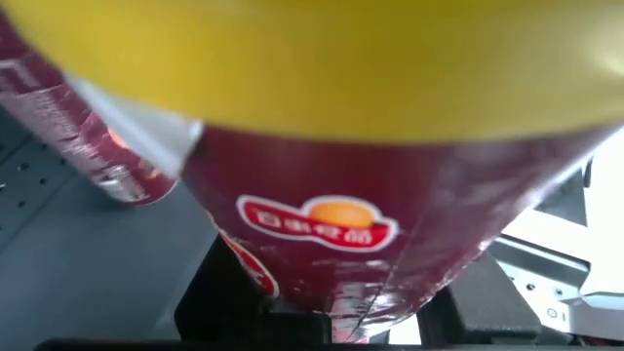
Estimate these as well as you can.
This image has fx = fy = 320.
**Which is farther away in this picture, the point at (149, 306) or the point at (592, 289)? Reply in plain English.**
The point at (592, 289) is the farther one.

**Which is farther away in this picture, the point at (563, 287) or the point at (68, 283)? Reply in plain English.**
The point at (563, 287) is the farther one.

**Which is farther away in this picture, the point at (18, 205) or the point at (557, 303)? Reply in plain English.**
The point at (557, 303) is the farther one.

